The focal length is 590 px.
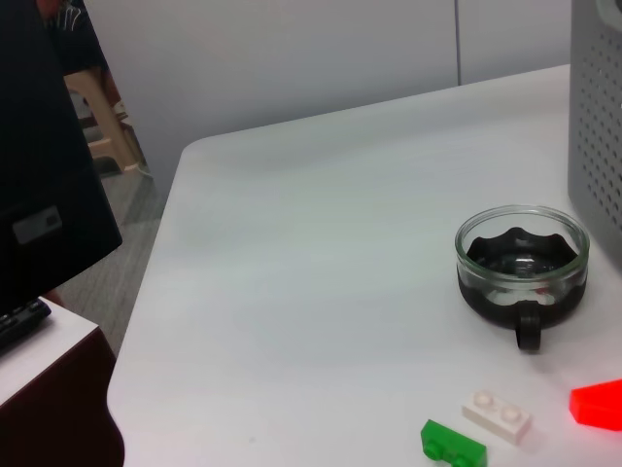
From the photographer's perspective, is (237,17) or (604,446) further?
(237,17)

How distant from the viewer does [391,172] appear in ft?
1.781

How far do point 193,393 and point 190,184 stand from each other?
0.285 m

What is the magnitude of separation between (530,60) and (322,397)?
20.29 inches

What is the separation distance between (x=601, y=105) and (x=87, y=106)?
8.007ft

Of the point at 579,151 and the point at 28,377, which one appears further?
the point at 28,377

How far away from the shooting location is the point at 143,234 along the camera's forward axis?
2057 millimetres

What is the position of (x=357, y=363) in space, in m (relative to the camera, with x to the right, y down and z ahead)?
(0.024, 0.077, 0.360)

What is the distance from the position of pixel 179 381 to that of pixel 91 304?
1543mm

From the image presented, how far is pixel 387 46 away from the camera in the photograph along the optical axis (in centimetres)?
67.0

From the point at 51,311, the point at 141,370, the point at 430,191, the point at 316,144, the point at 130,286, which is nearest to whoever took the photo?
the point at 141,370

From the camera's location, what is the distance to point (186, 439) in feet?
1.103

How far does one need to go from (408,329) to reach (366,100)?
1.305 feet

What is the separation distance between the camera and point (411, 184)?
518 millimetres

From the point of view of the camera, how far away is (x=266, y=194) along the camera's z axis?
1.822 ft

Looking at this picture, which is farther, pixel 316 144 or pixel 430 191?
pixel 316 144

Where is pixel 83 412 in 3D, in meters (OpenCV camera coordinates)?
(-0.309, 0.232, 0.786)

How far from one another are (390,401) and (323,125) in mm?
391

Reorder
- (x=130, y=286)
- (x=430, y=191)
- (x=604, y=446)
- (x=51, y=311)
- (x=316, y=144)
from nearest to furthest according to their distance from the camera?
(x=604, y=446)
(x=430, y=191)
(x=316, y=144)
(x=51, y=311)
(x=130, y=286)

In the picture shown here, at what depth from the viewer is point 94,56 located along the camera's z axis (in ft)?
6.918

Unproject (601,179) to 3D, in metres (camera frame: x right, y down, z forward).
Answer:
(0.178, -0.036, 0.372)

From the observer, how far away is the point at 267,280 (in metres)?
0.445

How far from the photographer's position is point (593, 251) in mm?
401
